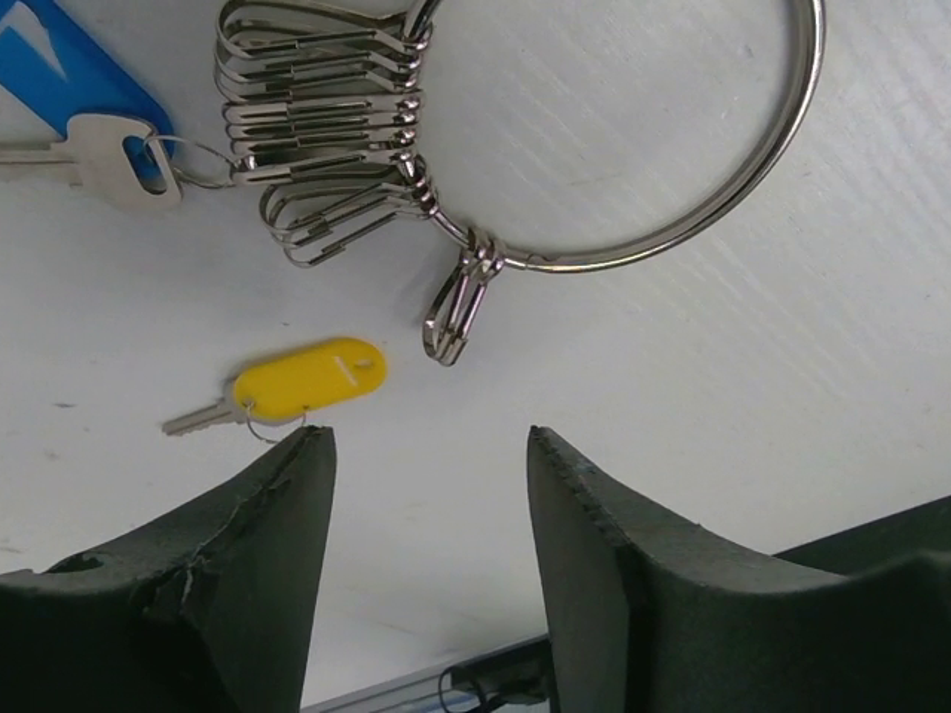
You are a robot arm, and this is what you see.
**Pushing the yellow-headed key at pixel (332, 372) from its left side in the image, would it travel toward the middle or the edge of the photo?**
the middle

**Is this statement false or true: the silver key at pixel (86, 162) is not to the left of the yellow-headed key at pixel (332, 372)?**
false

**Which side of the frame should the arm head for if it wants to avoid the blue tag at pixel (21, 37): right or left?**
right

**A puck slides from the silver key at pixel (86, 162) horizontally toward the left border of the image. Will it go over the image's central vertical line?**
no

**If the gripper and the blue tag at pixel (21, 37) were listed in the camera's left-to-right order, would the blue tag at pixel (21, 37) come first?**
yes

